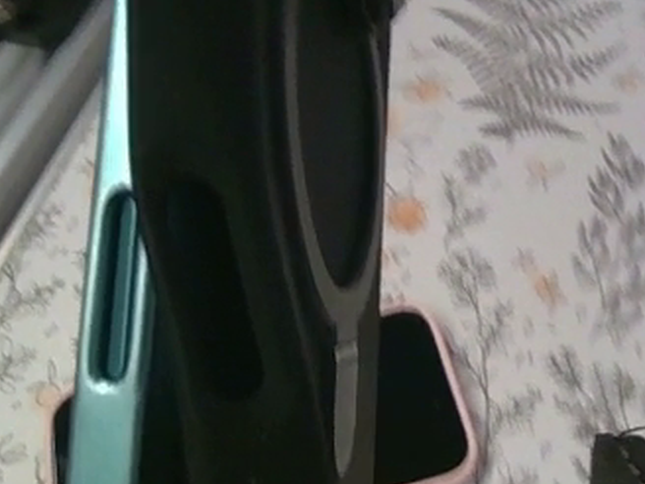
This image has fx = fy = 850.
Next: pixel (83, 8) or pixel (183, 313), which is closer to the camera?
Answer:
Pixel (183, 313) is in front.
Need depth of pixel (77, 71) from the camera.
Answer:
43.7cm.
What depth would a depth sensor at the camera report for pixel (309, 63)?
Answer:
It's 9.4cm away.
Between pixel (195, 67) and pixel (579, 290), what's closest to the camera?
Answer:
That would be pixel (195, 67).
